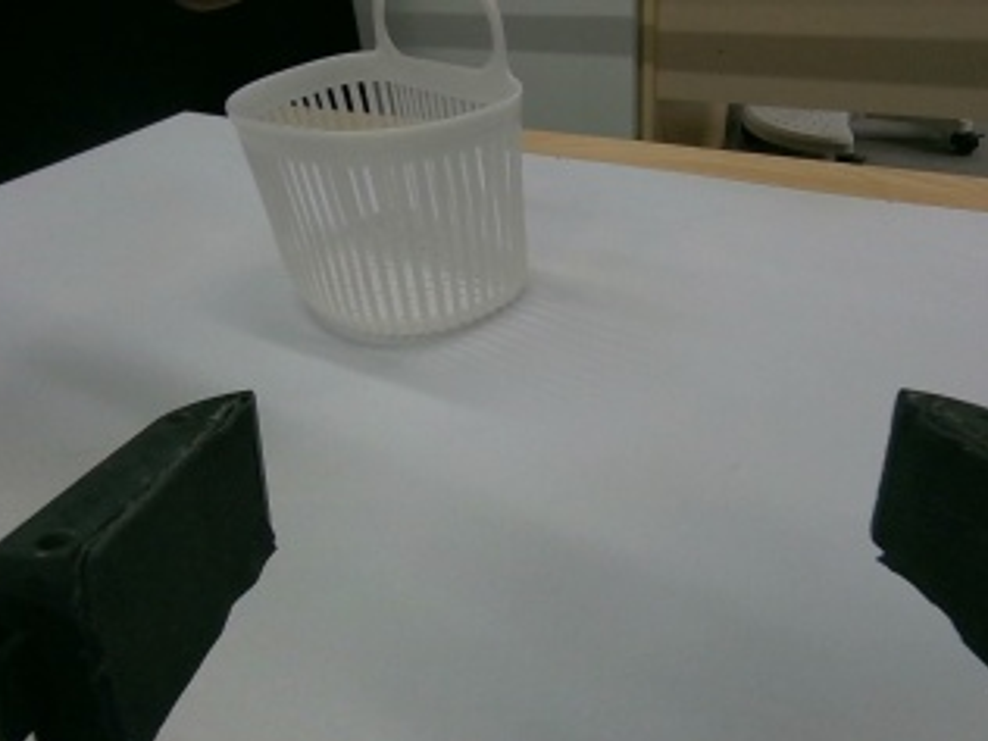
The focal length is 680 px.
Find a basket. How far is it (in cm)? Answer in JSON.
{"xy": [389, 201], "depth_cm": 26.0}
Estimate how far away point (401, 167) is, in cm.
25.0
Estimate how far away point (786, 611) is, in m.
0.182
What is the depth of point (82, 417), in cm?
28.2
